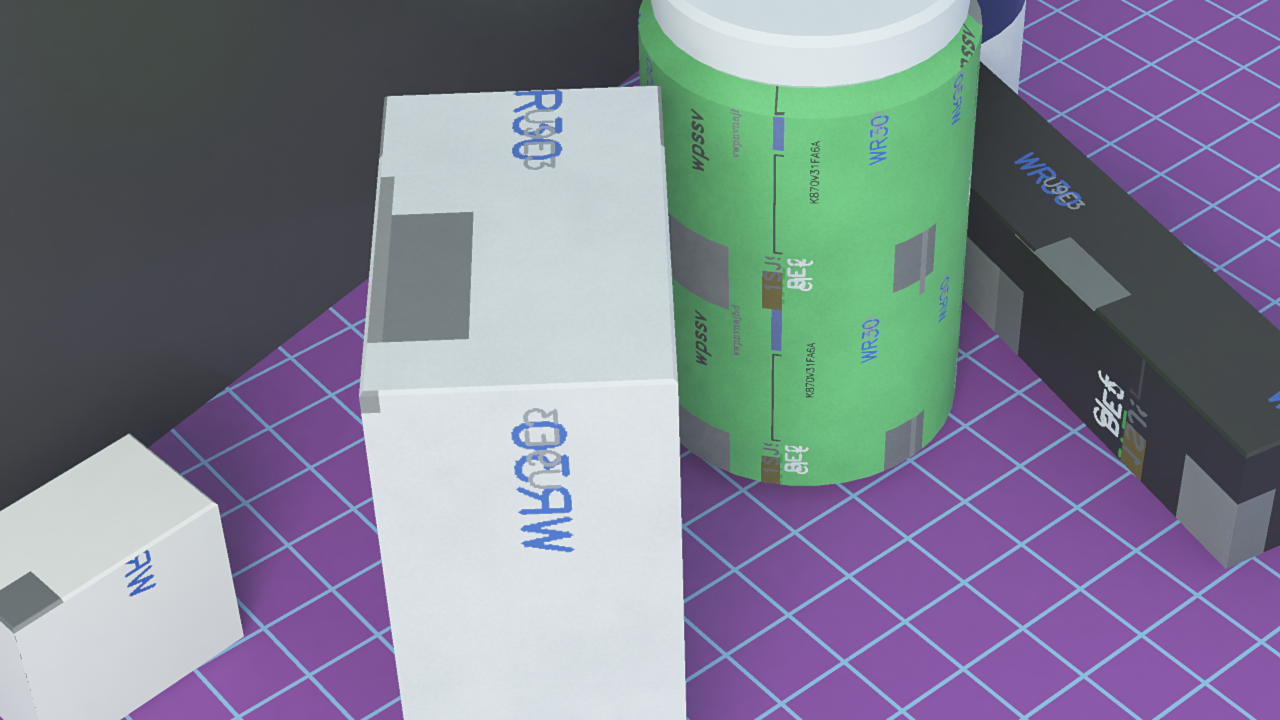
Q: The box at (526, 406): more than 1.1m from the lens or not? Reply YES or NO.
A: NO
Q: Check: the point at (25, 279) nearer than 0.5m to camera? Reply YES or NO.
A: NO
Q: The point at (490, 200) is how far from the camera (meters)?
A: 0.537m
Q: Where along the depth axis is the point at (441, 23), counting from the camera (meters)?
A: 0.741m
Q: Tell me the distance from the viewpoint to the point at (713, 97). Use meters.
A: 0.606m
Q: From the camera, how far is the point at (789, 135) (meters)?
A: 0.603m
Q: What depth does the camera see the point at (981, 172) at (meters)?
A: 0.724m
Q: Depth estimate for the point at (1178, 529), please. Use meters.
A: 0.673m
